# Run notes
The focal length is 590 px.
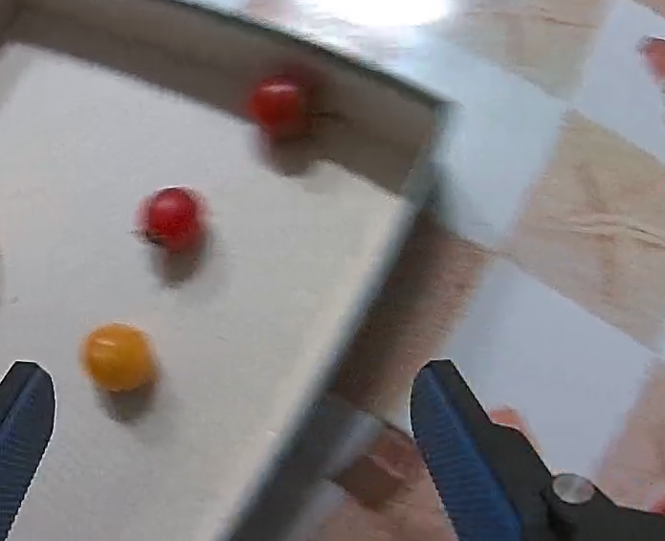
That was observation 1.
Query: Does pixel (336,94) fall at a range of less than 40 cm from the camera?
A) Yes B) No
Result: A
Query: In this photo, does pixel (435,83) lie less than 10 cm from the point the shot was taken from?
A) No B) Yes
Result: A
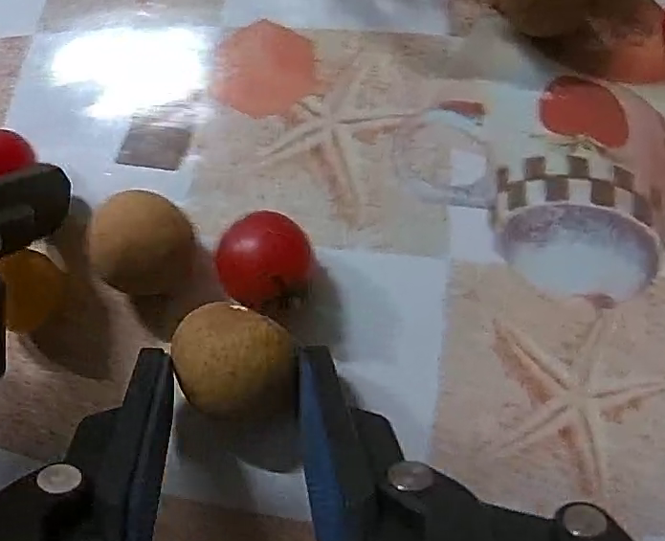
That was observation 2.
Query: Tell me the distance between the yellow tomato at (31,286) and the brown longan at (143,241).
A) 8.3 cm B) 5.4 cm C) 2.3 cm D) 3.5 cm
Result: D
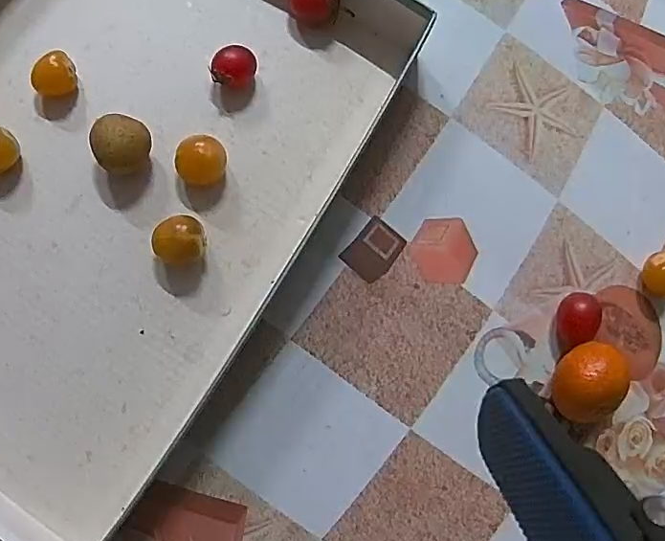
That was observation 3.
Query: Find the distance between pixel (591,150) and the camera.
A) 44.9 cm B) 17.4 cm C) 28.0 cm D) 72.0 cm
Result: C
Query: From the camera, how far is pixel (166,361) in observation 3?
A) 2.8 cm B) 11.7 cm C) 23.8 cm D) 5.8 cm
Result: C
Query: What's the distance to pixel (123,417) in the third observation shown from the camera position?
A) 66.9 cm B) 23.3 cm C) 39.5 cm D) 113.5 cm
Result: B
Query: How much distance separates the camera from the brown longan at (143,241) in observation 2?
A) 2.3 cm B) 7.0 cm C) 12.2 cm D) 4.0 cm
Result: C
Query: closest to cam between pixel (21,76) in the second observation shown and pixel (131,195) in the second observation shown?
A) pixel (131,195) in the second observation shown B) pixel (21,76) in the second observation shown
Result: A
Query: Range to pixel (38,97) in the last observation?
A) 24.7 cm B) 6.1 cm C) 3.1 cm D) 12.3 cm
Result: A
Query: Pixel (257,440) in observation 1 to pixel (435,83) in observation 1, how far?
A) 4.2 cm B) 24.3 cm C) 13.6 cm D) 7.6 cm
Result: C
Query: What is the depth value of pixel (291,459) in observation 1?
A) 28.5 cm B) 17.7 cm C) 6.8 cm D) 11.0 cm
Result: B
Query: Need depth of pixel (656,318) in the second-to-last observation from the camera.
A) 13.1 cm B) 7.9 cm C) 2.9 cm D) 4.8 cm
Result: A
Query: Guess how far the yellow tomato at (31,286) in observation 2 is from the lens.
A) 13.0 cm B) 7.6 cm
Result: A
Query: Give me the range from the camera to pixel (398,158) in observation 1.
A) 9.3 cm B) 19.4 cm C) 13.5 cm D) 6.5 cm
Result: B
